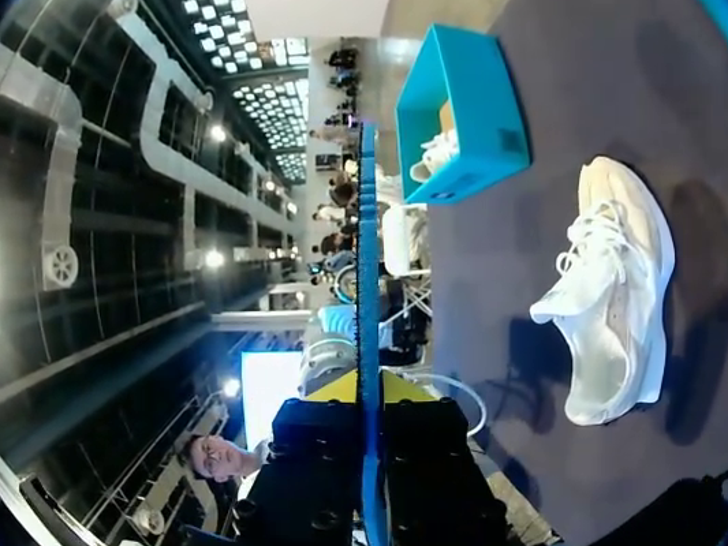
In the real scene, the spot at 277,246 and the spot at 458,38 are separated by 291.0 in, point to point.
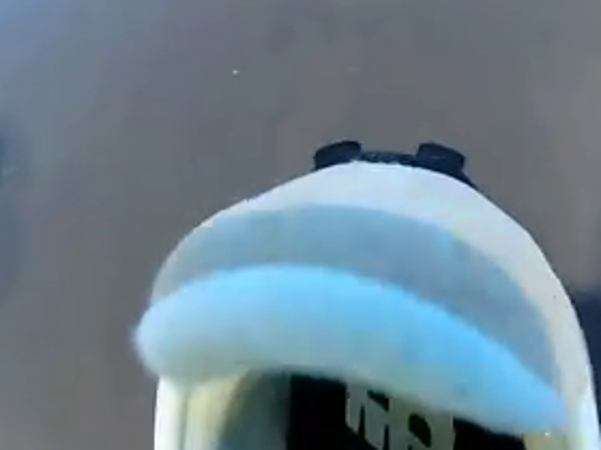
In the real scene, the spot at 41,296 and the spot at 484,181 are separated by 7.9 in, point to point.
